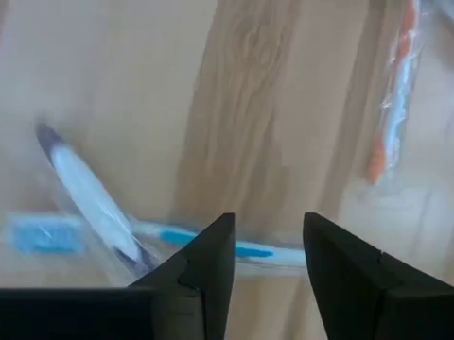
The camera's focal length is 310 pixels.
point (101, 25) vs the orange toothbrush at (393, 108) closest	Point (101, 25)
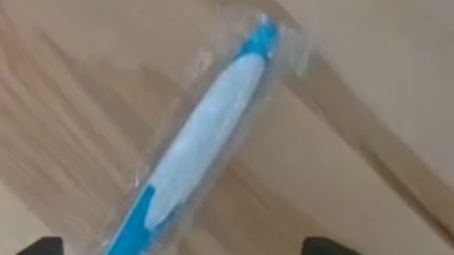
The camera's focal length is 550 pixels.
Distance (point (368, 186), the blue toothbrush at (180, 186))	56 mm
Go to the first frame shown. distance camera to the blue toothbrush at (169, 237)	164 mm
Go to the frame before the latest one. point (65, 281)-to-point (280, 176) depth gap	25 mm
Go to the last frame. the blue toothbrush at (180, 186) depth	167 mm
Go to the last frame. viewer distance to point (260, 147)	174 mm
